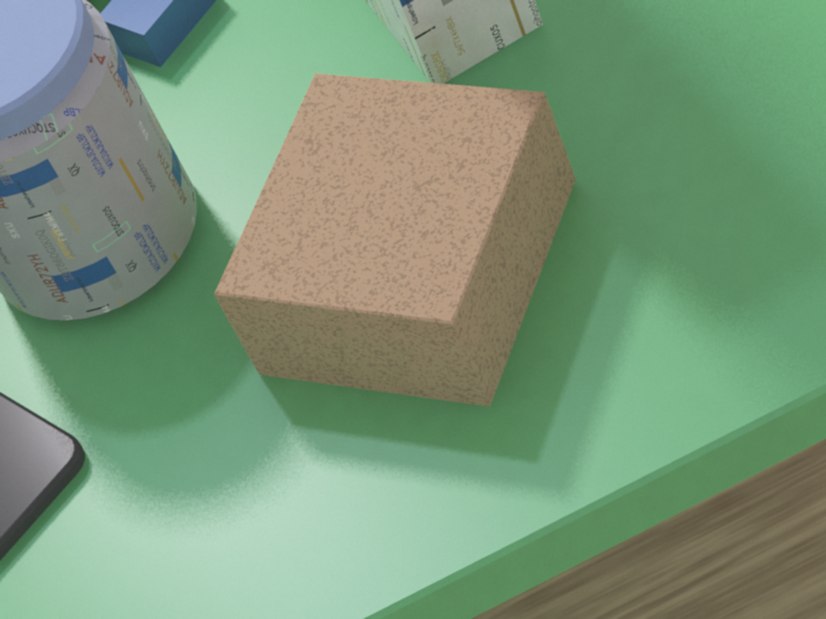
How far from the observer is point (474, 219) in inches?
35.83

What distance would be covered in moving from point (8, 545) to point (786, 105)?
0.341 metres

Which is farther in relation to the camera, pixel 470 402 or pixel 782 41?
pixel 782 41

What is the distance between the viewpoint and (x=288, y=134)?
96.1cm

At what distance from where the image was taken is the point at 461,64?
102.7 cm

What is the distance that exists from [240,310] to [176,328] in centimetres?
6.9

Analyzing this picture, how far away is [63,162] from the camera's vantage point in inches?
36.81

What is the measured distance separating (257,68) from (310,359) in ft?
0.576

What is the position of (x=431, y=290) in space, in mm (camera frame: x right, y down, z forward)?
(7, -7, 896)

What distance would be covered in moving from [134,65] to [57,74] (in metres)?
0.171

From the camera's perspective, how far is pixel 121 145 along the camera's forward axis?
3.131 ft

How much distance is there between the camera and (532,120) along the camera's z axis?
93.2cm

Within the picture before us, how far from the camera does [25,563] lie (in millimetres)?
942

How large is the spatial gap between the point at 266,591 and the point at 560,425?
0.122m

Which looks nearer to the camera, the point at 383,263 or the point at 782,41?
the point at 383,263

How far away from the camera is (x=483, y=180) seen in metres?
0.920

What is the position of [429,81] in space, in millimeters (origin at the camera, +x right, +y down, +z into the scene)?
(7, -93, 1031)

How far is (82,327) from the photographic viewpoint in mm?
1005

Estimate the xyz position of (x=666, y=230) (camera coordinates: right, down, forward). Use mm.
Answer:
(96, -30, 952)

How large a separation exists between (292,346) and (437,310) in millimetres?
73

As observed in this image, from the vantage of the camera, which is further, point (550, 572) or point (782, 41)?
point (782, 41)
